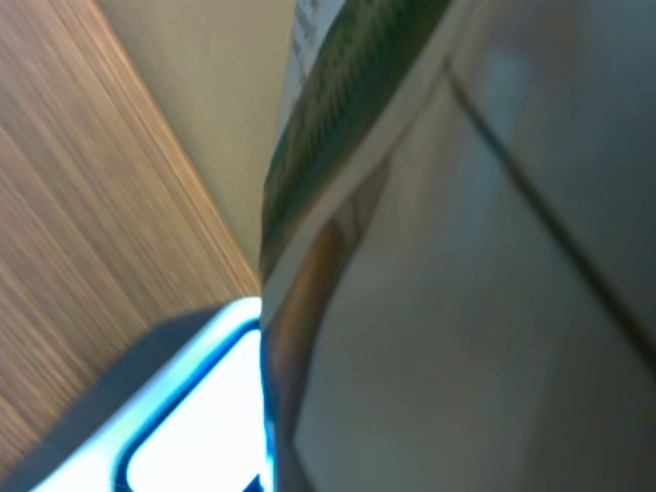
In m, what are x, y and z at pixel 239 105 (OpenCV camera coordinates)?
(-0.054, -0.086, 0.275)

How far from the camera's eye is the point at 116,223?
0.801 feet

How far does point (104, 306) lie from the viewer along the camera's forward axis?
22.7 centimetres

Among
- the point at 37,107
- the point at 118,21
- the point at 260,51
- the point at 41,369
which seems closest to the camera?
the point at 41,369

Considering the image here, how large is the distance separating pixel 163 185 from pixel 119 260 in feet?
0.193

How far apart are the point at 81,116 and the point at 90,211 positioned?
5.3cm

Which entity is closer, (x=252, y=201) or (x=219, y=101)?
(x=219, y=101)

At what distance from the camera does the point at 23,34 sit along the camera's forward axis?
0.741ft

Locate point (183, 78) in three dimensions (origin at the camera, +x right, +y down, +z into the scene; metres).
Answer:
(-0.090, -0.104, 0.279)

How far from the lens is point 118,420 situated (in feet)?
0.490

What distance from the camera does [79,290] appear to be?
218mm

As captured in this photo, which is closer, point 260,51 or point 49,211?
point 49,211

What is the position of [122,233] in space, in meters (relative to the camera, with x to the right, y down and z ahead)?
(-0.112, -0.007, 0.245)

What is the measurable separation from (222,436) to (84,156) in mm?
162

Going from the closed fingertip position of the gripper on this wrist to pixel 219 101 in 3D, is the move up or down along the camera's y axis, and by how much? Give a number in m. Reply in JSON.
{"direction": "up", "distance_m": 0.125}

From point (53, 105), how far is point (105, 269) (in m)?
0.087

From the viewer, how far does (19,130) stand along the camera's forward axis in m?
0.212

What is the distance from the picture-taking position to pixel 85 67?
9.87 inches

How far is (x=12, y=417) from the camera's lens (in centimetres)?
18.3

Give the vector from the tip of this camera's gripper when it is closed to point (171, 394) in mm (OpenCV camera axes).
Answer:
(-60, 19, 67)

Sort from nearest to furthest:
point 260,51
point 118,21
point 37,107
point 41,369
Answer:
point 41,369 < point 37,107 < point 260,51 < point 118,21

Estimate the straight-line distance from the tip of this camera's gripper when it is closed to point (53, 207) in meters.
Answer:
0.190

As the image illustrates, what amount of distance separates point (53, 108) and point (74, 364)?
128mm

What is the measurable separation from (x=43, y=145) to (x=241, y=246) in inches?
5.48

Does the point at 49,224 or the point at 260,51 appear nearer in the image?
the point at 49,224

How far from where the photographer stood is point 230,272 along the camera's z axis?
309mm
